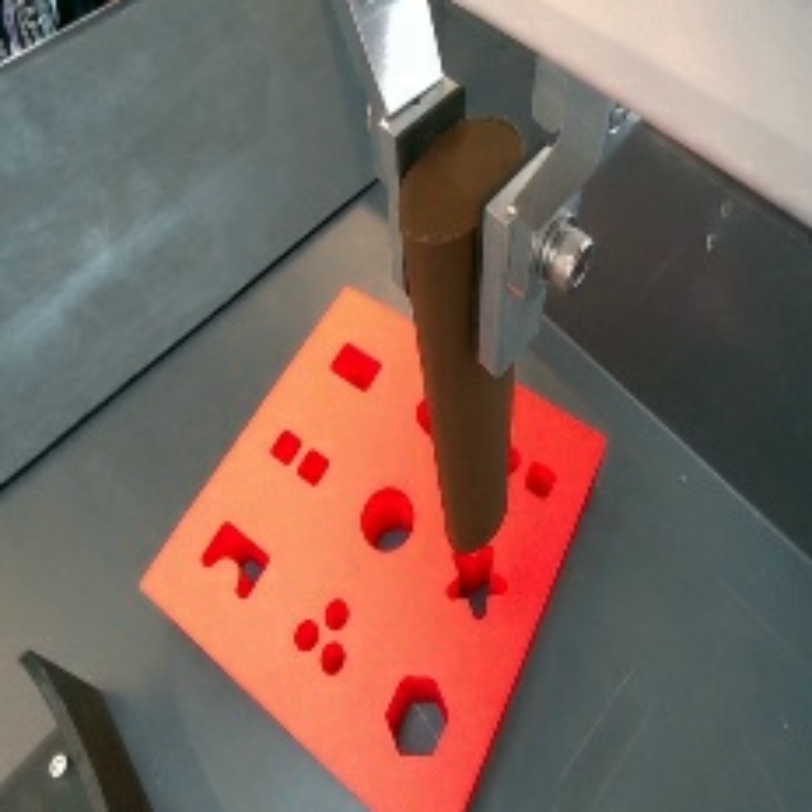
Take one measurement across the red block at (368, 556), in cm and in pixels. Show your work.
True span ≈ 22.7 cm
Endpoints: (221, 466), (525, 653)
Apparent span = √((525 − 221)² + (653 − 466)²) = 357 px
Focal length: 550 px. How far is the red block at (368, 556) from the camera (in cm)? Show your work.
Distance = focal length × true span / apparent span = 550 × 22.7 / 357 = 35.0 cm
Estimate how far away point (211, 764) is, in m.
0.350
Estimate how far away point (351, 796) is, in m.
0.340
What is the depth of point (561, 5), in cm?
7.7
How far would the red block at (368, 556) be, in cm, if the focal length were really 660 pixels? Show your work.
Distance = focal length × true span / apparent span = 660 × 22.7 / 357 = 42.0 cm
